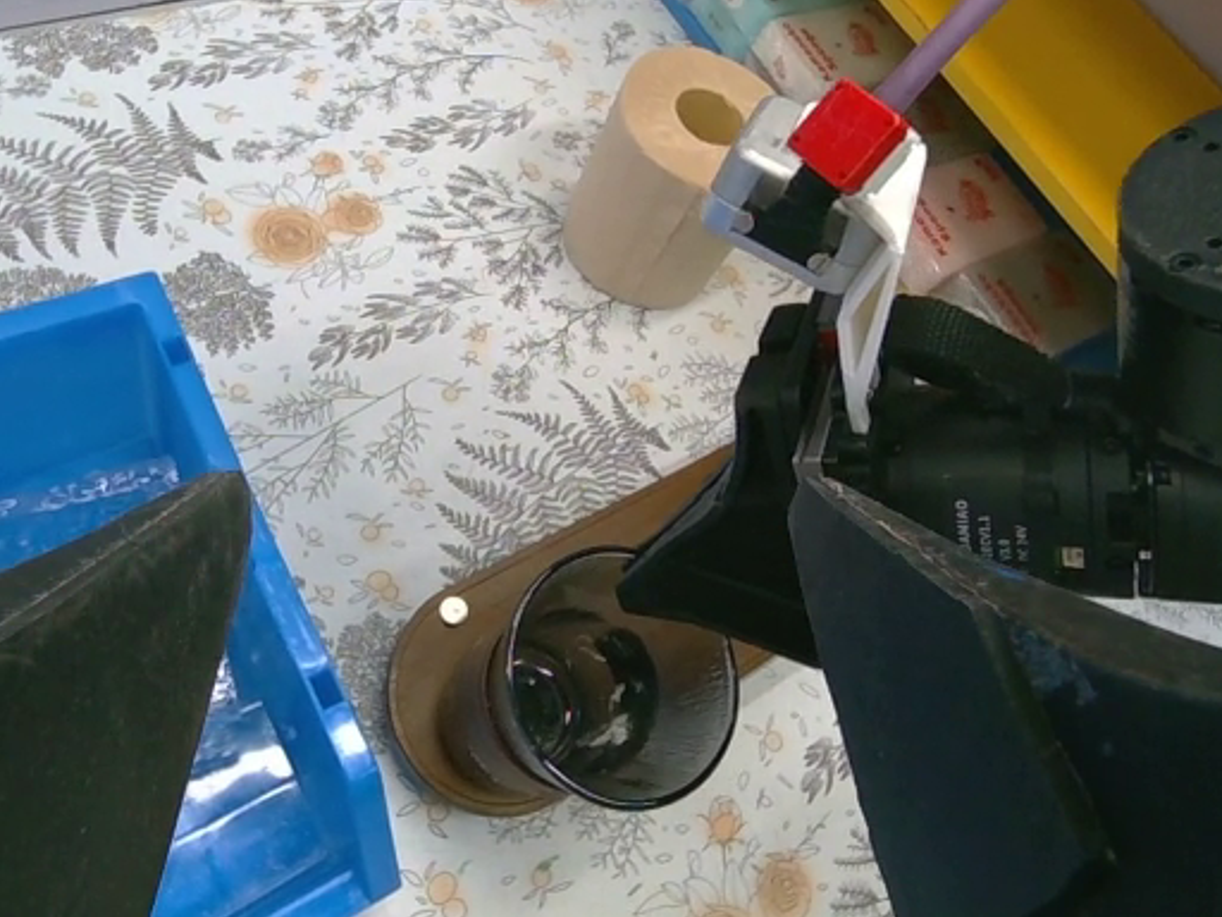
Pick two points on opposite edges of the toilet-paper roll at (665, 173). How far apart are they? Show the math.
Physical size ≈ 14.2 cm
Opposite edges: (624, 298), (705, 54)
Size in pixels = sqrt((705 - 624)^2 + (298 - 54)^2) = 257 px
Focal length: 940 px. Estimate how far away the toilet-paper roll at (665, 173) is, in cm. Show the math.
Distance = focal length * physical size / size in pixels = 940 * 14.2 / 257 = 51.9 cm
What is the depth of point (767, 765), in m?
0.45
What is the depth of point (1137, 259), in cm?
17.0
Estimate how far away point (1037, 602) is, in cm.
9.3
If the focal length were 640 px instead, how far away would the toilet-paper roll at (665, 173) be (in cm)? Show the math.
Distance = focal length * physical size / size in pixels = 640 * 14.2 / 257 = 35.4 cm
